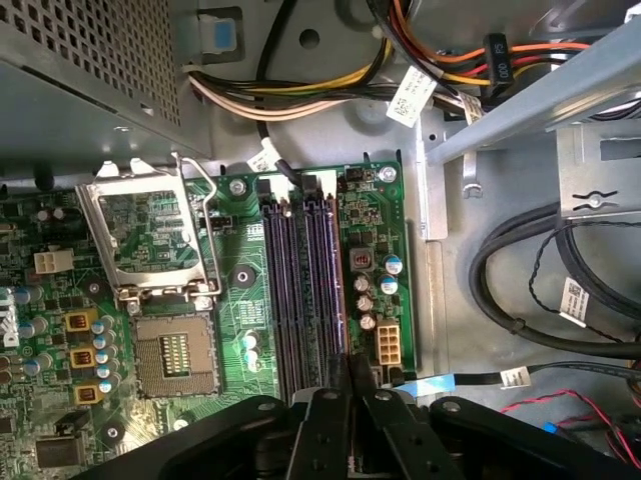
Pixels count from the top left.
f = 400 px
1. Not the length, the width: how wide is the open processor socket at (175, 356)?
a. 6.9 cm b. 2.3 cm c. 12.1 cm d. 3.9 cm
d
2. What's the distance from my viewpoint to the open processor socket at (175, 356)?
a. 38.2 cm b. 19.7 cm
b
